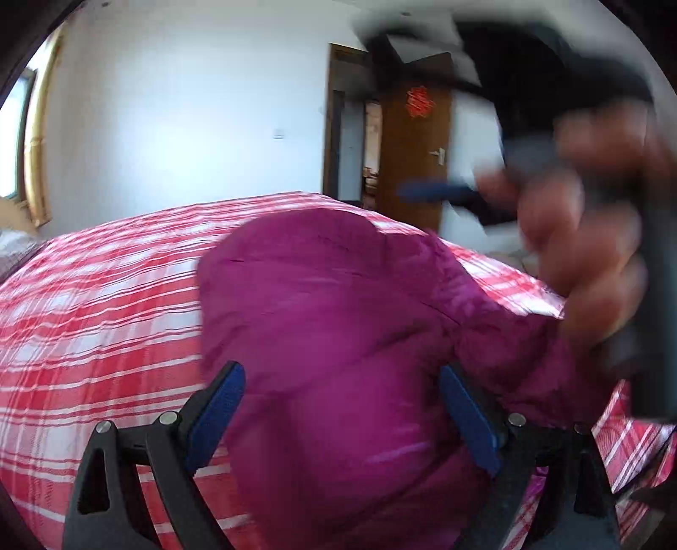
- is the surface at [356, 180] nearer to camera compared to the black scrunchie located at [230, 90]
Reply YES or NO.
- not in frame
